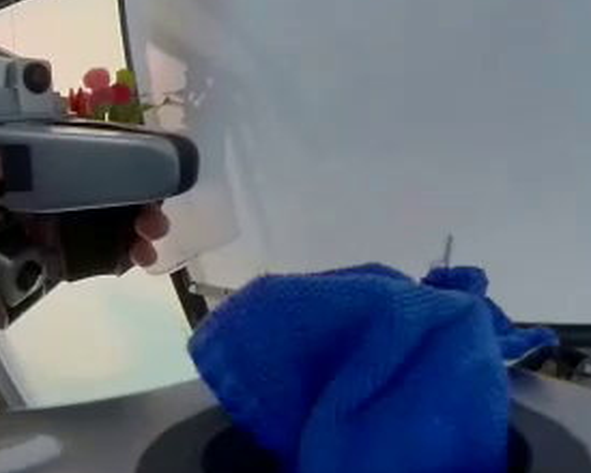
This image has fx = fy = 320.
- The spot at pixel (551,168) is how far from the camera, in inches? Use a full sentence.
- The spot at pixel (551,168) has a depth from the camera of 6.6 inches.
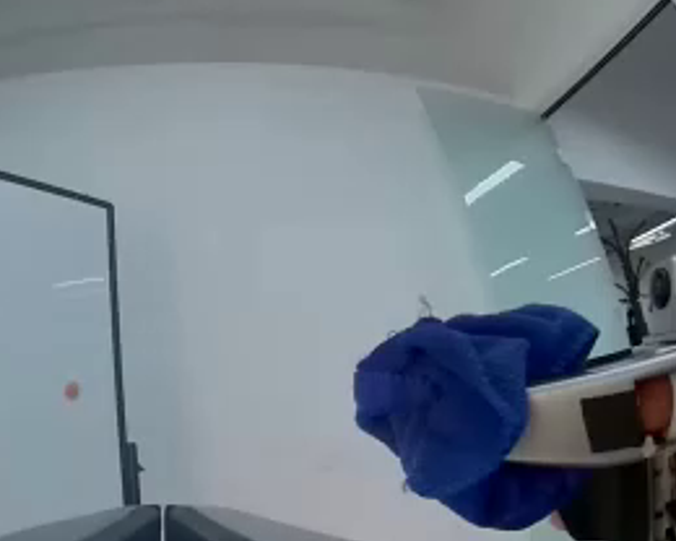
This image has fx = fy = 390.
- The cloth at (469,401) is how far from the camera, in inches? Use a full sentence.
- The cloth at (469,401) has a depth from the camera of 6.1 inches.
